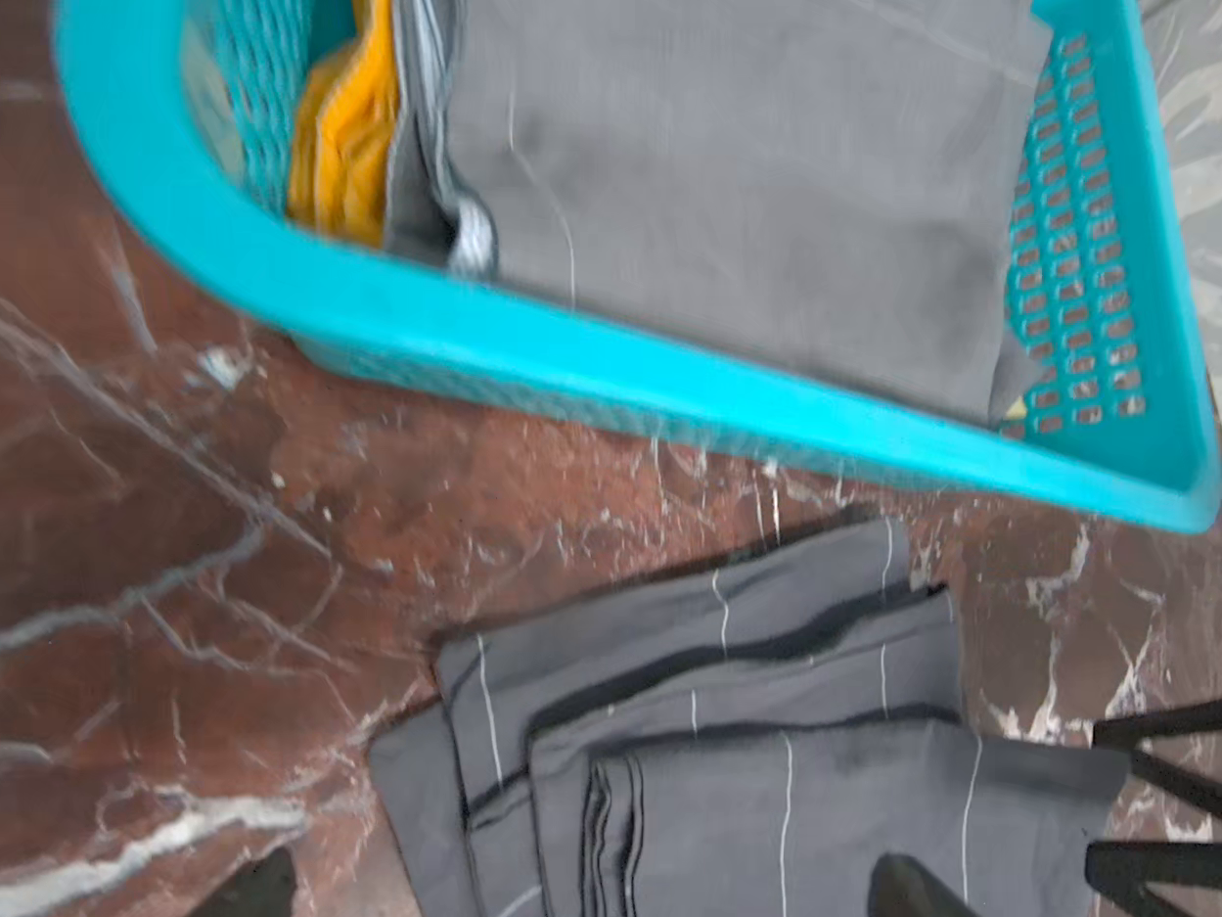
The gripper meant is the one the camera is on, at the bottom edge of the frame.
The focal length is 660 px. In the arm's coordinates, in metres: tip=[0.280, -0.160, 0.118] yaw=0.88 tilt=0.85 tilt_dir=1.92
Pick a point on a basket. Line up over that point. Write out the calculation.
Basket: pixel (192, 35)
Going straight down, the gripper lands at: (392, 793)
Error right in the picture: about -0.061 m
Error up in the picture: about 0.118 m
Picture right, in the arm's axes = (cos(yaw), sin(yaw)) = (cos(0.88), sin(0.88)) = (0.637, 0.771)
Picture up, in the arm's axes = (-sin(yaw), cos(yaw)) = (-0.771, 0.637)
Move = error right * picture right + error up * picture up = -0.061 * (0.637, 0.771) + 0.118 * (-0.771, 0.637) = (-0.130, 0.028) m
New position = tip + move = (0.280, -0.160) + (-0.130, 0.028) = (0.150, -0.132) m
Distance to move = sqrt((-0.130)^2 + 0.028^2) = 0.133 m
Lined up before moving (within 0.02 m)? 0.133 >= 0.02, so no
